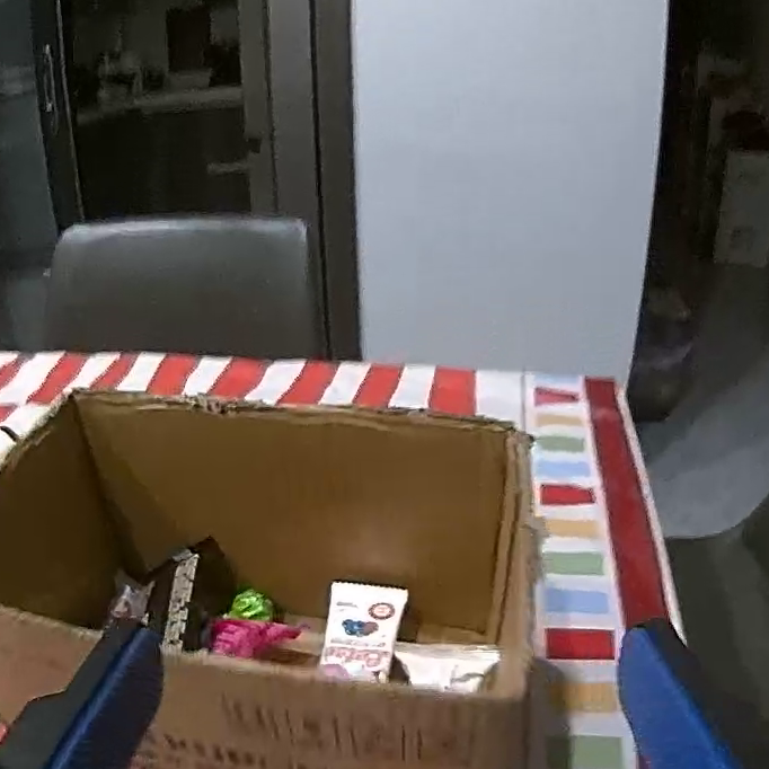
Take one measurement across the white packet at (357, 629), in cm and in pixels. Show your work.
True size ≈ 3.7 cm
Opposite edges: (326, 625), (397, 636)
Size in the image = sqrt((397 - 326)^2 + (636 - 625)^2) = 72 px
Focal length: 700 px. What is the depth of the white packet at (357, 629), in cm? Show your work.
Depth = focal length * true size / size in the image = 700 * 3.7 / 72 = 36.0 cm
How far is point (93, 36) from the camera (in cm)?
323.9
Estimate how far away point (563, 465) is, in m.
0.542
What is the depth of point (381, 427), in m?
0.319
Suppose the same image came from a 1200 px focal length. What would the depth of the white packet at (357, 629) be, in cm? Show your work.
Depth = focal length * true size / size in the image = 1200 * 3.7 / 72 = 61.7 cm
